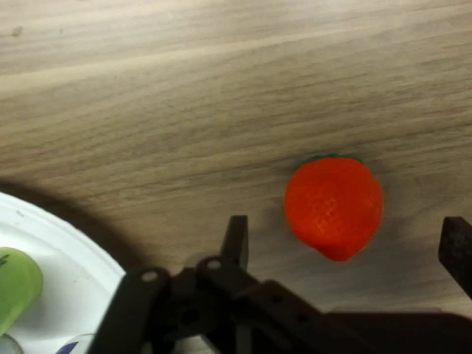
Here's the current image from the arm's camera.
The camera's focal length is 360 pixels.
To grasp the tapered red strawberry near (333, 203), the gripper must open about 4.4 centimeters.
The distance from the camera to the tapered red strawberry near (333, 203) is 15.2 centimeters.
